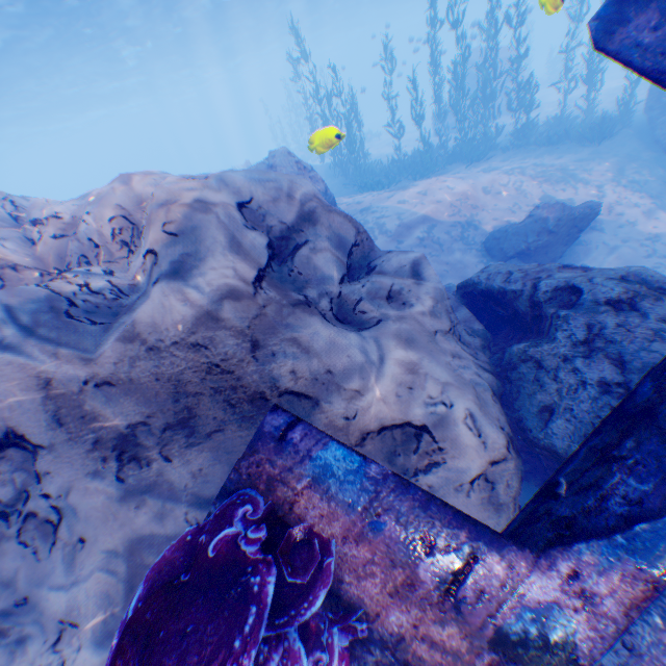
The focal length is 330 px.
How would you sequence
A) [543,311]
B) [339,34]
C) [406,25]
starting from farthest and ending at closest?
[406,25] → [339,34] → [543,311]

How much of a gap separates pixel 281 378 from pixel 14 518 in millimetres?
2763

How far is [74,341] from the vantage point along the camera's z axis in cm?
326

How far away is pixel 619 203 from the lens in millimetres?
11000

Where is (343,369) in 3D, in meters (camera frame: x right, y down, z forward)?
(0.12, 0.40, 3.59)

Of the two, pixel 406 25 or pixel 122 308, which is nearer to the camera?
pixel 122 308

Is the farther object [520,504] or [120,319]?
[520,504]

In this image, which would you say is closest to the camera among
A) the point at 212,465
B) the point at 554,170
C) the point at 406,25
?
the point at 212,465

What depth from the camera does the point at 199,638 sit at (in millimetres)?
1701

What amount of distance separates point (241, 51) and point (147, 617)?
54.9 m

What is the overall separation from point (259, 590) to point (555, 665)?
1.59 metres

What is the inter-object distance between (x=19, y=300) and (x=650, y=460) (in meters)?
5.30

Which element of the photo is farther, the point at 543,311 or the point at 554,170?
the point at 554,170

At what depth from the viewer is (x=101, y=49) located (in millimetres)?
25828

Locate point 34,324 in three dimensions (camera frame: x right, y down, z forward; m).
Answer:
(-2.85, -0.08, 3.18)

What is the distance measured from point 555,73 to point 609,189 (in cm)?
3275

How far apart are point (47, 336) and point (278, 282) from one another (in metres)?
2.31

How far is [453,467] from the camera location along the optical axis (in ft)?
10.8

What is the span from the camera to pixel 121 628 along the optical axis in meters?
2.42

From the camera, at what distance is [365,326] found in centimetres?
400

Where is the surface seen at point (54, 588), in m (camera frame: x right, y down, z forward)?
(-2.45, 2.25, 2.93)

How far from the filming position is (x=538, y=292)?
4441 millimetres

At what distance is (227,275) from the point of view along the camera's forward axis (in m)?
3.50
